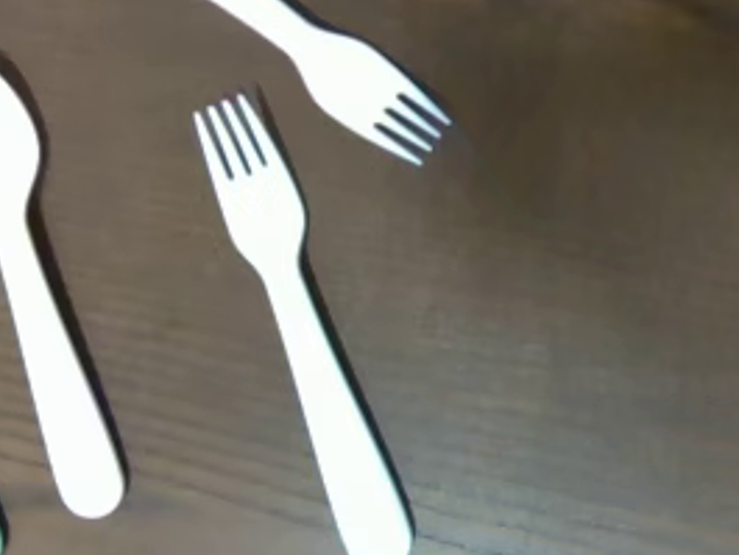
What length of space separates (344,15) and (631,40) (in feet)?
0.316

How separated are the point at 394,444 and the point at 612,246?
0.097 metres

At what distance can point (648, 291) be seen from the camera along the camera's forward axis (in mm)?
288

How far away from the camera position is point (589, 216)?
294 mm

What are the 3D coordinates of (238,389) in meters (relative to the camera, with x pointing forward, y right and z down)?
(0.311, -0.043, 0.038)

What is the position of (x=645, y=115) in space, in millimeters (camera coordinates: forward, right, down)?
(294, 91, -53)

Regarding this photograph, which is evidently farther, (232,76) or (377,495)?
(232,76)

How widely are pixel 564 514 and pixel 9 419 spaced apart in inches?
7.63

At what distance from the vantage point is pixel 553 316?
293mm

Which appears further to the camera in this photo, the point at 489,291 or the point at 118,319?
the point at 118,319

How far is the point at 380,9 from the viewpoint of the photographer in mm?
314

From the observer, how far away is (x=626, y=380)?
0.941ft

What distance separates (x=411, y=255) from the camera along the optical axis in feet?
0.998

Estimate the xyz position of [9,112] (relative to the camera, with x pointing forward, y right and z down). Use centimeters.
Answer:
(33.1, -12.2, -5.6)

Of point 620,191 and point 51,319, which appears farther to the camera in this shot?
point 51,319

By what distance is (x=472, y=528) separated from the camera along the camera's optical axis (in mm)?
291

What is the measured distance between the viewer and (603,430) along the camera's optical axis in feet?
0.940

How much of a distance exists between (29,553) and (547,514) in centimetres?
18.0

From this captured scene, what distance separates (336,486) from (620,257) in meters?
0.120

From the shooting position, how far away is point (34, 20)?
337mm

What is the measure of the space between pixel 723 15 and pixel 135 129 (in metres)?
0.201
